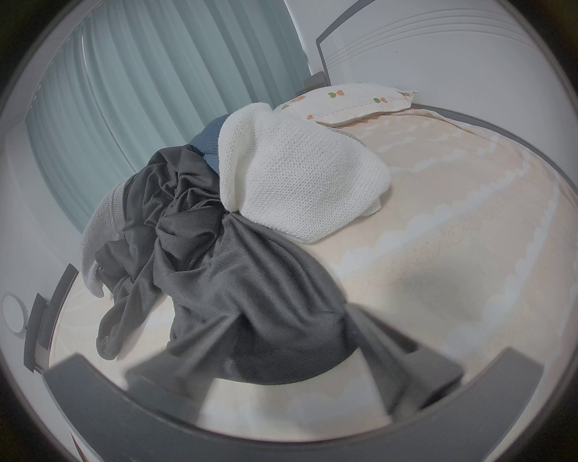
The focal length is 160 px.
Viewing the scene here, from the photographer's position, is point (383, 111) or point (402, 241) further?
point (383, 111)

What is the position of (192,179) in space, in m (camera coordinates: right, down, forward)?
(-0.113, -0.061, 0.160)

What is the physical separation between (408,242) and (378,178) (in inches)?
2.19

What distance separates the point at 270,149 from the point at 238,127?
2.7cm

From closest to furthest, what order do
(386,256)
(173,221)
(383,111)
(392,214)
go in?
(386,256), (392,214), (173,221), (383,111)

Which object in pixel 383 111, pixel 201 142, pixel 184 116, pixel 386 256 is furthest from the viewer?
pixel 184 116

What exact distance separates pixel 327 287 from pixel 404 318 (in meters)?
0.045

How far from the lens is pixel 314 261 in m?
0.088

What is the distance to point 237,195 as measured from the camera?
0.118 meters

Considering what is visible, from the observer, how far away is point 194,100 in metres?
0.829

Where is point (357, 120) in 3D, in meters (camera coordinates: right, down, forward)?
(0.186, -0.299, 0.346)

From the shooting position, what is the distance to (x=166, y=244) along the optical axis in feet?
0.424

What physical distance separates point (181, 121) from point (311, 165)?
141.1cm

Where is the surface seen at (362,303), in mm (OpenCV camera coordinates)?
(40, 39, 76)

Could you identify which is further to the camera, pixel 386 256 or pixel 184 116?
pixel 184 116

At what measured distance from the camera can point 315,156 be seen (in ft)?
0.342

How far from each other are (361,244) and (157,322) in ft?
0.636

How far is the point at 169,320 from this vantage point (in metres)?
0.107

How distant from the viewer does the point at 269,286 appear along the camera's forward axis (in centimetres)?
8.1

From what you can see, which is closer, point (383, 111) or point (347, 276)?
point (347, 276)

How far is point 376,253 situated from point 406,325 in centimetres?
4.9

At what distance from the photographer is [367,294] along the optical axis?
0.079 meters

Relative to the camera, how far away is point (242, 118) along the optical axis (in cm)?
9.1
